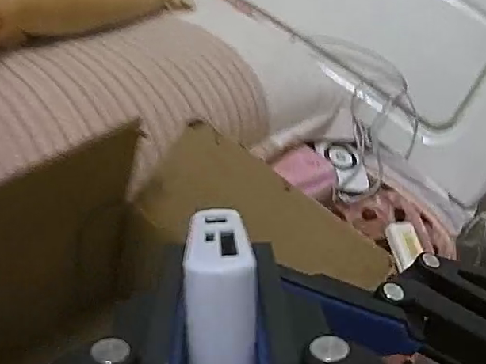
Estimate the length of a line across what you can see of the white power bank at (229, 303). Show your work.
Real size ≈ 1.4 cm
Endpoints: (186, 305), (256, 303)
Size in the image = √((256 − 186)² + (305 − 303)²) = 70 px
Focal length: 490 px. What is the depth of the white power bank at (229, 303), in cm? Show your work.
Distance from the camera = focal length × real size ÷ size in the image = 490 × 1.4 ÷ 70 = 9.8 cm
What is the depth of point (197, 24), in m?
0.536
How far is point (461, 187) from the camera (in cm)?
56.2
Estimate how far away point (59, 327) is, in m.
0.317
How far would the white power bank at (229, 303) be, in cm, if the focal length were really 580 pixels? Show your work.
Distance from the camera = focal length × real size ÷ size in the image = 580 × 1.4 ÷ 70 = 11.6 cm
